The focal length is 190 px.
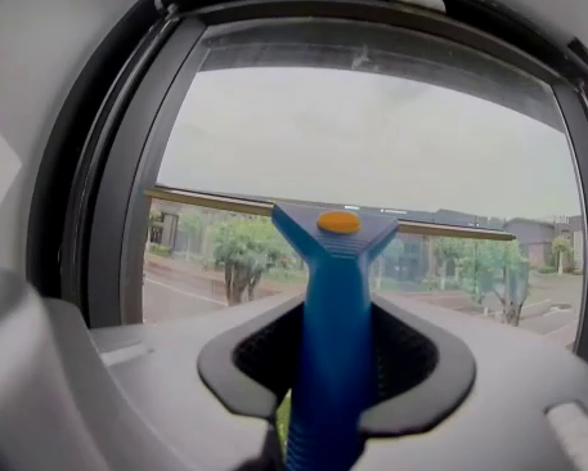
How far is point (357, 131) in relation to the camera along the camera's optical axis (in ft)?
0.715

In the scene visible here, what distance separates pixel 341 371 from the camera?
2.94 inches

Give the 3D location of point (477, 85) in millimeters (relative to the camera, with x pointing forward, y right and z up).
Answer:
(162, 290, 237)

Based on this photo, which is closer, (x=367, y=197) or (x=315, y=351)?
(x=315, y=351)

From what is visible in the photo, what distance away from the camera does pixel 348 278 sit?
8.5 centimetres

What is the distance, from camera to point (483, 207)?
0.596 feet

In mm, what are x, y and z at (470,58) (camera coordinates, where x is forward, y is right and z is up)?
(155, 290, 299)

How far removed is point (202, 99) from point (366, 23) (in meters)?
0.301

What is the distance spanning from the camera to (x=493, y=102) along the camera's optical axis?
6.25 inches

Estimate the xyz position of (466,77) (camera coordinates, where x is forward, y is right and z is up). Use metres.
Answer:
(0.166, 0.269, 0.249)

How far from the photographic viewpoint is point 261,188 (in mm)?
252

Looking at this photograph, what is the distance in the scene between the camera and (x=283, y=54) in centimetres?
22.9

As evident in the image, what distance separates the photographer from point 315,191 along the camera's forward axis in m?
0.236

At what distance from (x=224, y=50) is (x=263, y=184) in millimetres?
260

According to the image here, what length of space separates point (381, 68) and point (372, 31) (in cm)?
8.5

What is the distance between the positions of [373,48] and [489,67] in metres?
0.228

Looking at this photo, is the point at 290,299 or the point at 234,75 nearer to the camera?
the point at 290,299

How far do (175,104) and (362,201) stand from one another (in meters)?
0.338

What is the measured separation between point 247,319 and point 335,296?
38 millimetres

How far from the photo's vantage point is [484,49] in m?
0.132
